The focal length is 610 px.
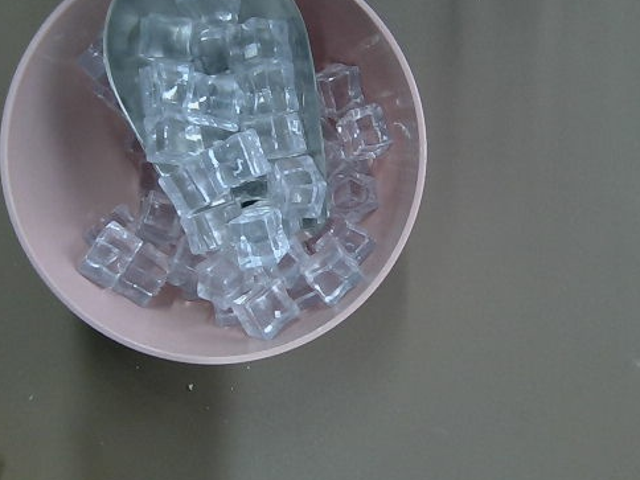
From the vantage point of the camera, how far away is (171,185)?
299 mm

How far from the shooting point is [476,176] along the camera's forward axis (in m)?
0.380

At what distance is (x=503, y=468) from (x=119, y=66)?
12.48 inches

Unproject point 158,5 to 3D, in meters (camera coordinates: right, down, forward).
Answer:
(-0.077, -0.111, 0.291)

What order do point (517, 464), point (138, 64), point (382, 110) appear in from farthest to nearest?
point (517, 464) → point (382, 110) → point (138, 64)

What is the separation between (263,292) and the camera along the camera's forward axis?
300mm

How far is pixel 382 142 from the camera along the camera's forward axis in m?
0.331

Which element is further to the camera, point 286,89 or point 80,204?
point 80,204

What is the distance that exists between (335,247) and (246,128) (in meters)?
0.073

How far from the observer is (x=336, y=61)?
340 millimetres

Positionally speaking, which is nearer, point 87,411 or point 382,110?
point 382,110

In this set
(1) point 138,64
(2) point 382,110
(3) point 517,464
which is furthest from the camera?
(3) point 517,464

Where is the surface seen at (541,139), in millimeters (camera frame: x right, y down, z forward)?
(138, -63, 381)

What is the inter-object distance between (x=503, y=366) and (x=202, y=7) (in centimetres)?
26.8

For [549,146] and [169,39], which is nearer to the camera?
[169,39]

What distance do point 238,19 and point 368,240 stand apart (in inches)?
5.01

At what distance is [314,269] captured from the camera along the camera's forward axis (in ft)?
1.009

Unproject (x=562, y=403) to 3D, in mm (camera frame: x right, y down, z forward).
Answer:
(150, 102, 376)

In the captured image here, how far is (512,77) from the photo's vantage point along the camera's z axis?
0.382m

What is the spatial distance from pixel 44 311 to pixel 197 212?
0.150 meters

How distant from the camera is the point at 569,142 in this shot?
380 millimetres

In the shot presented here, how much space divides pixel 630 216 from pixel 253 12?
258 millimetres

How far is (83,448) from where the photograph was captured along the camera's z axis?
0.378 m
